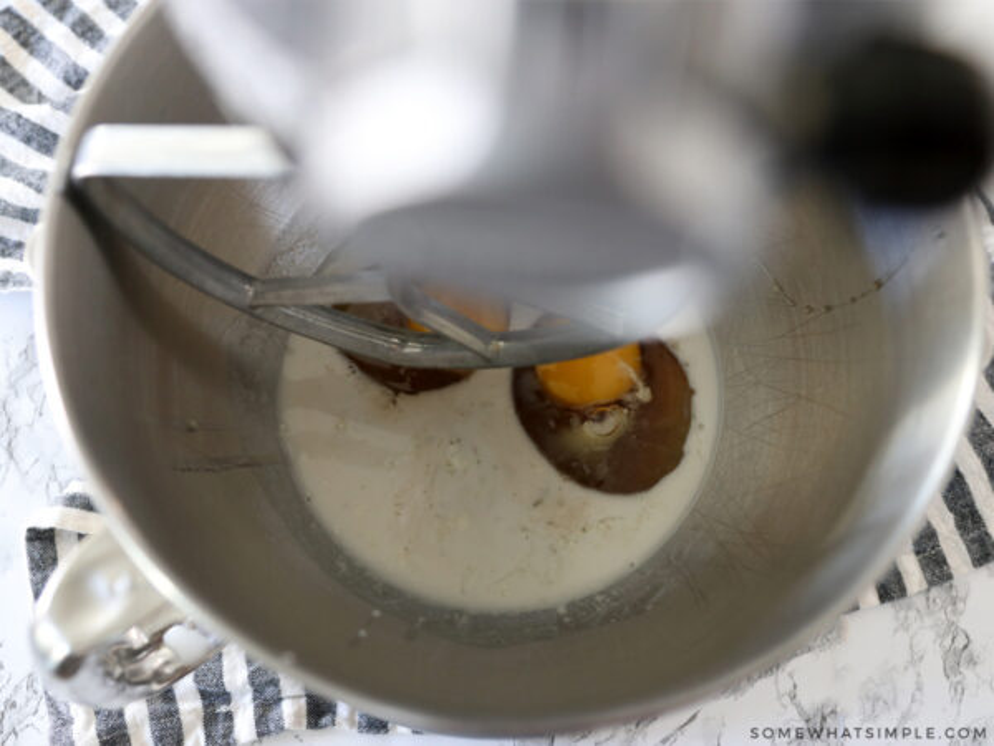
How far off is the white liquid in bowl from whoever took this picture?

The range from the camera to the white liquid in bowl is 466mm.

How far off is the egg yolk at <592, 377> from whoever took this picture?

The range from the camera to the egg yolk at <592, 377> is 463mm.

How far off is pixel <680, 216> from whoever took this picture?

The range from the camera to pixel <680, 216> is 308mm.

How far off is pixel <660, 53> from whoever took this picture?

The range from the camera to pixel <660, 53> is 294mm.

How far off is the metal mixer attachment from whoever took this picture?

The range from the camera to the metal mixer attachment is 406mm.

How far off is pixel <111, 402> from whoever took this picture?

The range from the camera to pixel <111, 402> is 399mm.

